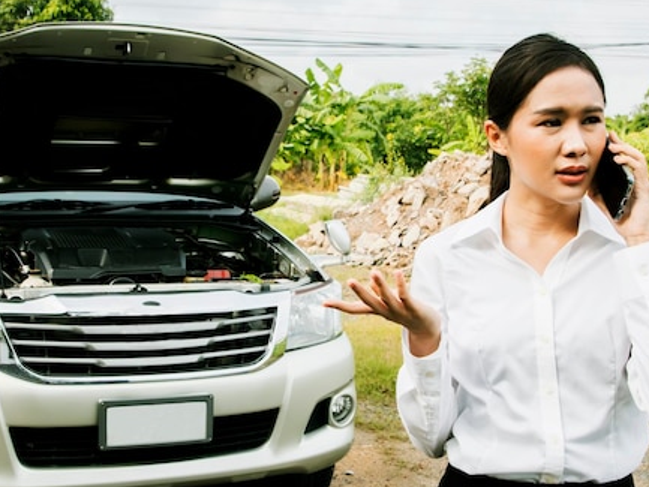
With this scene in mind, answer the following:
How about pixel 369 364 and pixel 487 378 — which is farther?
pixel 369 364

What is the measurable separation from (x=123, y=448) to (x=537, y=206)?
1879 mm

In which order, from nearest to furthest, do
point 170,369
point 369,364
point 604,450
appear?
1. point 604,450
2. point 170,369
3. point 369,364

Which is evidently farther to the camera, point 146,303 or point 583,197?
point 146,303

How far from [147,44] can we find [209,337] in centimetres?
136

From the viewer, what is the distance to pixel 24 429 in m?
2.83

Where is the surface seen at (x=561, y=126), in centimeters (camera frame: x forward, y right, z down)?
(147, 40, -20)

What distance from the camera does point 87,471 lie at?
2.87m

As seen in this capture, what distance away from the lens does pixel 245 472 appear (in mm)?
3080

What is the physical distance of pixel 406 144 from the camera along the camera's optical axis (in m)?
26.9

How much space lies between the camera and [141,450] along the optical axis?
2.96 meters

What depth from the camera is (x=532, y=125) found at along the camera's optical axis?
58.5 inches

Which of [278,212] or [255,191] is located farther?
[278,212]

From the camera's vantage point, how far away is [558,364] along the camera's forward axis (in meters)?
1.44

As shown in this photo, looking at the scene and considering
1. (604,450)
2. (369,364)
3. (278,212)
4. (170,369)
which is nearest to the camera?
(604,450)

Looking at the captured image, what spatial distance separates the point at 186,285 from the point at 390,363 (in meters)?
3.50

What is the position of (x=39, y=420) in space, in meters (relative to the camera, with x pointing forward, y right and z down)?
(2.81, -0.94, 0.58)

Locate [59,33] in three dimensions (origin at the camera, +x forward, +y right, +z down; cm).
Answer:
(343, -107, -85)

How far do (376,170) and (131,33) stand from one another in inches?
547

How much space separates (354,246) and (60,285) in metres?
10.9

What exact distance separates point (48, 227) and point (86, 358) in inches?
54.8

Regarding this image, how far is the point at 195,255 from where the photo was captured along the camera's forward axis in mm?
4375

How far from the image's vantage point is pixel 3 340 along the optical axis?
9.37 feet
